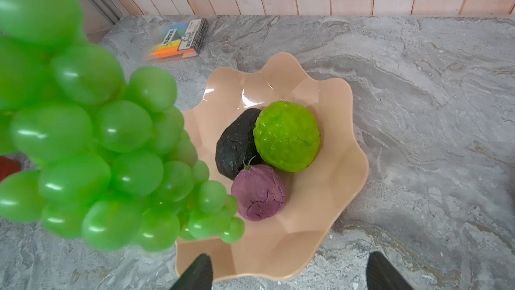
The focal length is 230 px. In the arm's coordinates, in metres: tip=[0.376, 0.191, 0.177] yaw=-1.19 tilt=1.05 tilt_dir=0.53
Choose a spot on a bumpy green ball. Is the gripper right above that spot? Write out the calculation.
Bumpy green ball: pixel (286, 135)
Where the gripper would land: (331, 282)
Error right in the image: about -0.027 m
Error up in the image: about 0.118 m
Image right, in the arm's axes = (cos(yaw), sin(yaw)) = (cos(-1.19), sin(-1.19)) = (0.372, -0.928)
Image up, in the arm's axes = (-sin(yaw), cos(yaw)) = (0.928, 0.372)
Move = error right * image right + error up * image up = -0.027 * (0.372, -0.928) + 0.118 * (0.928, 0.372) = (0.099, 0.069) m
Target = tip + move = (0.376, 0.191) + (0.099, 0.069) = (0.475, 0.260) m
Distance to move = sqrt(0.099^2 + 0.069^2) = 0.121 m
Lined up (within 0.02 m)? 0.121 >= 0.02, so no
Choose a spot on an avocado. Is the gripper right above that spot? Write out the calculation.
Avocado: pixel (235, 144)
Where the gripper would land: (331, 282)
Error right in the image: about -0.095 m
Error up in the image: about 0.129 m
Image right, in the arm's axes = (cos(yaw), sin(yaw)) = (cos(-1.19), sin(-1.19)) = (0.372, -0.928)
Image up, in the arm's axes = (-sin(yaw), cos(yaw)) = (0.928, 0.372)
Move = error right * image right + error up * image up = -0.095 * (0.372, -0.928) + 0.129 * (0.928, 0.372) = (0.084, 0.136) m
Target = tip + move = (0.376, 0.191) + (0.084, 0.136) = (0.460, 0.327) m
Distance to move = sqrt(0.084^2 + 0.136^2) = 0.160 m
Lined up (within 0.02 m)? 0.160 >= 0.02, so no
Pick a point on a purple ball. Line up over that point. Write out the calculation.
Purple ball: pixel (259, 196)
Where the gripper would land: (331, 282)
Error right in the image: about -0.059 m
Error up in the image: about 0.067 m
Image right, in the arm's axes = (cos(yaw), sin(yaw)) = (cos(-1.19), sin(-1.19)) = (0.372, -0.928)
Image up, in the arm's axes = (-sin(yaw), cos(yaw)) = (0.928, 0.372)
Move = error right * image right + error up * image up = -0.059 * (0.372, -0.928) + 0.067 * (0.928, 0.372) = (0.040, 0.080) m
Target = tip + move = (0.376, 0.191) + (0.040, 0.080) = (0.416, 0.271) m
Distance to move = sqrt(0.040^2 + 0.080^2) = 0.089 m
Already lined up (within 0.02 m)? 0.089 >= 0.02, so no
